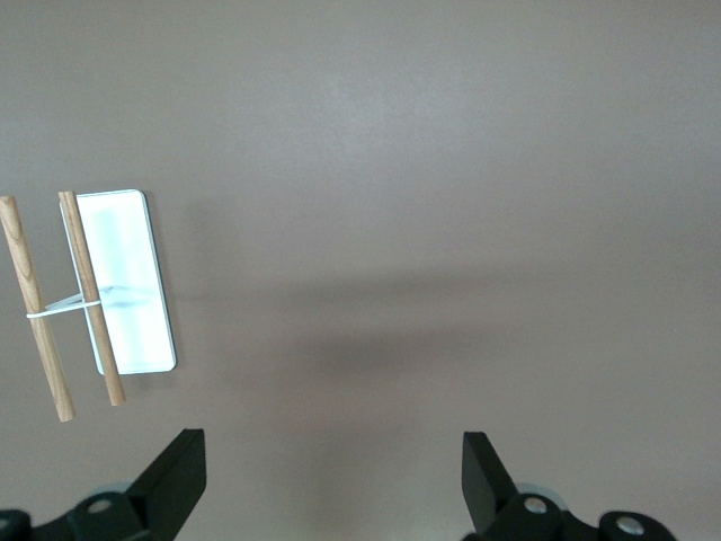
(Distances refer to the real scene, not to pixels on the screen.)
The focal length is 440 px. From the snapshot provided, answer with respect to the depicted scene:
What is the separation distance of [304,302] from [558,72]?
406mm

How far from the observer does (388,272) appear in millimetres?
551

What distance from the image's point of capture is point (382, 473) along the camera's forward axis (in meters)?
0.613

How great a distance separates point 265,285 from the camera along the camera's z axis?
0.560 meters

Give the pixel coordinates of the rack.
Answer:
(106, 287)

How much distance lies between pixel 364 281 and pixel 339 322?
0.211 ft

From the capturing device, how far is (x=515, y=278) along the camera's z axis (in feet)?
1.796

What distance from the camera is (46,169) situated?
53.9 cm

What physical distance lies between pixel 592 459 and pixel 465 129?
47.5cm

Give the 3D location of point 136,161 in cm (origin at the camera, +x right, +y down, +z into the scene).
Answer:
(-27.9, -14.0, 53.3)

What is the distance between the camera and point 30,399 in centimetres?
60.7

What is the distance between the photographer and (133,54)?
1.664 ft

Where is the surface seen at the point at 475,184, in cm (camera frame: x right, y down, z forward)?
(13.5, -11.0, 52.5)

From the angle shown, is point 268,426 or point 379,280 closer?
point 379,280

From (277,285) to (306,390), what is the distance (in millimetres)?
149

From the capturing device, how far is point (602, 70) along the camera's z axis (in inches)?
19.42

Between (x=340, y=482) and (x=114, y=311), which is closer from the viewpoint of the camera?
(x=114, y=311)
